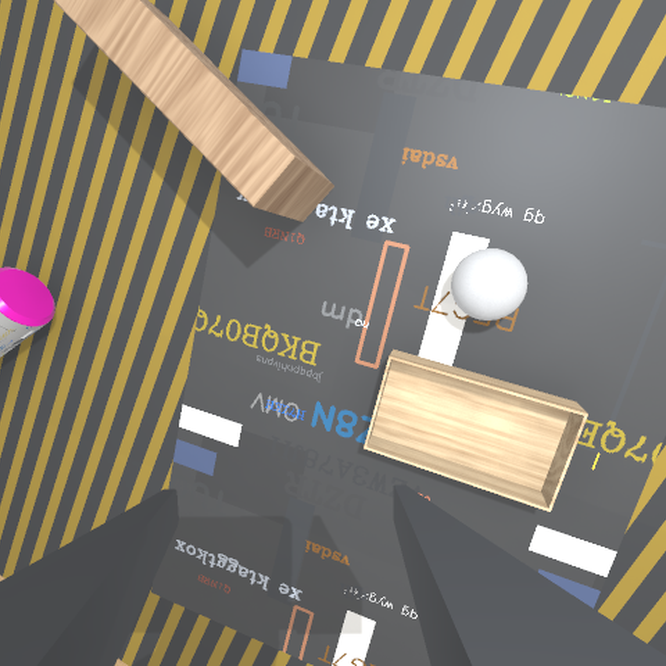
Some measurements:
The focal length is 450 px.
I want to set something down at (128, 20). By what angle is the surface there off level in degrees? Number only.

0

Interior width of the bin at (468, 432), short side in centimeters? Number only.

6

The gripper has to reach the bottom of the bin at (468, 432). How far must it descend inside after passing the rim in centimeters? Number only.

2

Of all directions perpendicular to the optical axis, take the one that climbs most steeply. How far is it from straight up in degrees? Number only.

74

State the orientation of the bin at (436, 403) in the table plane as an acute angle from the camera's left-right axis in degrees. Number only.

14

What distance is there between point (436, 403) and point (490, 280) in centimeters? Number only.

10

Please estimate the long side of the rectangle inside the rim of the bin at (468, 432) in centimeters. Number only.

12

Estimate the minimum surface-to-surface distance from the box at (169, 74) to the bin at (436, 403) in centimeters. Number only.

11

